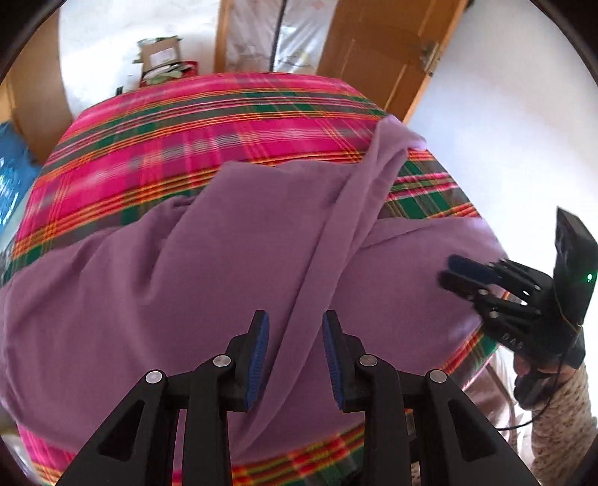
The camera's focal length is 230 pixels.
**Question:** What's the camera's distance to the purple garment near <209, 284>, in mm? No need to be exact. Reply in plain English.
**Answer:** Judging by eye, the purple garment near <209, 284> is 170mm from the camera.

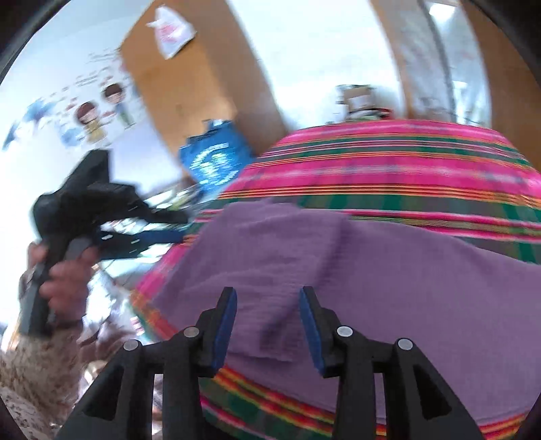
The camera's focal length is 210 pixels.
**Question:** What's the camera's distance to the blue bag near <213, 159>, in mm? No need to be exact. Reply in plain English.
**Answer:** Judging by eye, the blue bag near <213, 159> is 900mm from the camera.

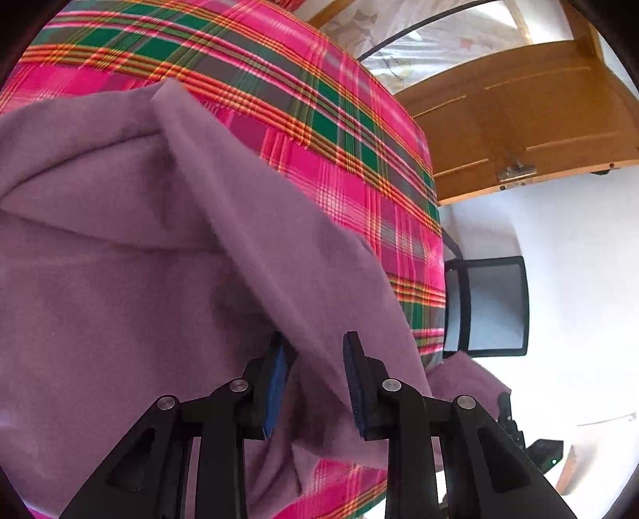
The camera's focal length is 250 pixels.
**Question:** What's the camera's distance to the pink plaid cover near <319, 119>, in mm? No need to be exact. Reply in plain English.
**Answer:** Judging by eye, the pink plaid cover near <319, 119> is 279mm from the camera.

